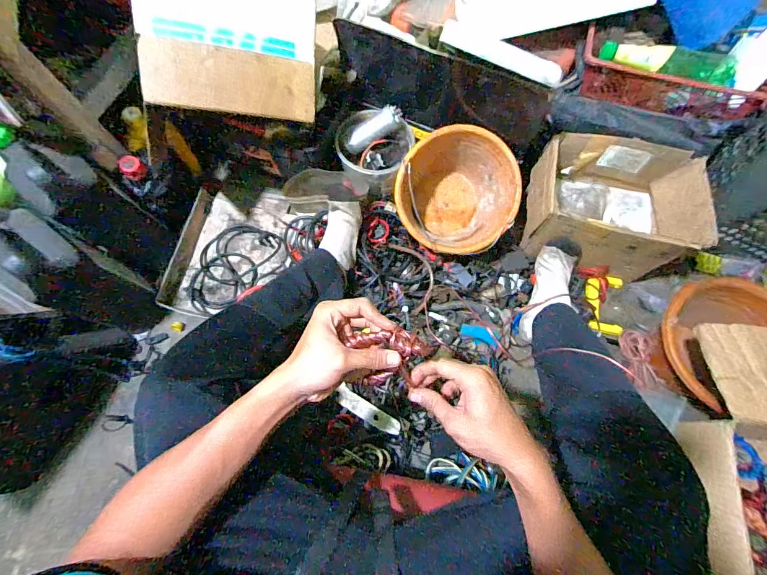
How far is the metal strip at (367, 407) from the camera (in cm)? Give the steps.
Edge pixels: (336, 390), (399, 434)
Real size ≈ 14.8 cm
Size in the image = √((399 − 336)² + (434 − 390)²) = 77 px
Focal length ≈ 360 px
Depth = focal length × real size ÷ size in the image = 360 × 14.8 ÷ 77 = 69.2 cm
